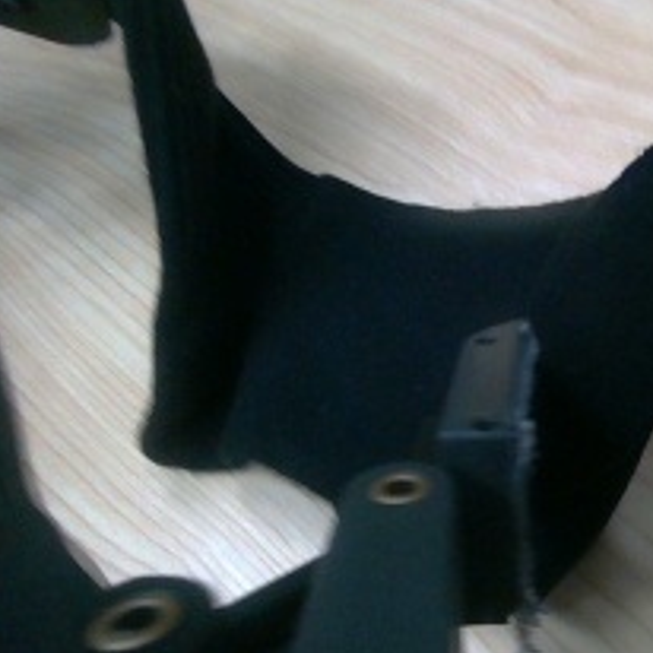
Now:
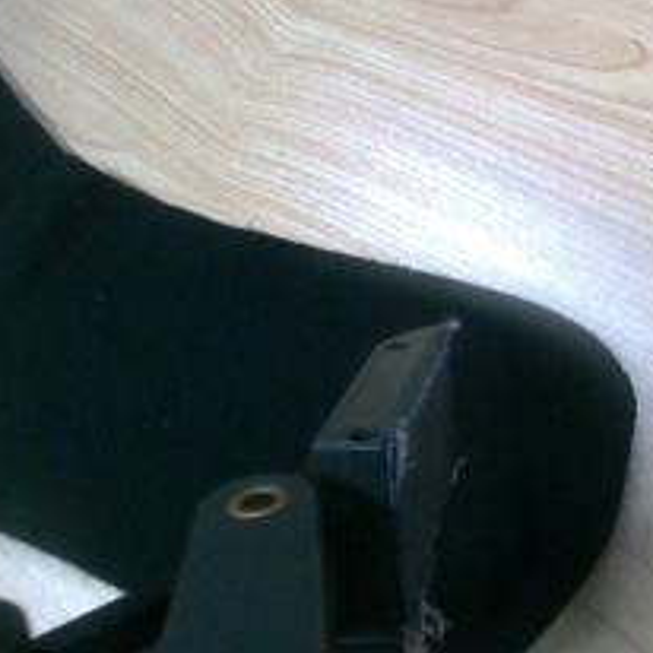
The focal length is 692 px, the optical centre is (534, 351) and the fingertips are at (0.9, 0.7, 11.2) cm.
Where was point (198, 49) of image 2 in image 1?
[479, 104]
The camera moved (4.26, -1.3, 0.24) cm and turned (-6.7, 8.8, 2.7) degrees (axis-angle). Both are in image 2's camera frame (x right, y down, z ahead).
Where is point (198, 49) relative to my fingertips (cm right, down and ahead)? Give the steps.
Same point in image 1: (479, 104)
Lens distortion: small
Without the rotation = (479, 104) rotated by (6.7, -8.8, -2.7) degrees = (349, 6)
Parallax in x = 349 - 198 = 151 px
Pixels from centre = 349 - 534 = -185 px
Depth = (focal length · move right - pixels from centre · move ahead) / parallax = (692 · 4.26 - (-185) · 0.24) / 151 = (2947.92 - (-44.4)) / 151 = 2992.32 / 151 = 19.8 cm
Right of the camera = (x - centre x) · depth / focal length = (198 - 534) · 19.8 / 692 = -9.6 cm
Down from the camera = (y - centre y) · depth / focal length = (49 - 351) · 19.8 / 692 = -8.6 cm
Offset = (right, down, depth) - fingertips = (-9.6, -8.6, 19.8) - (0.9, 0.7, 11.2) = (-10.5, -9.3, 8.6) cm
If I closed now, would that point be between the fingertips? no
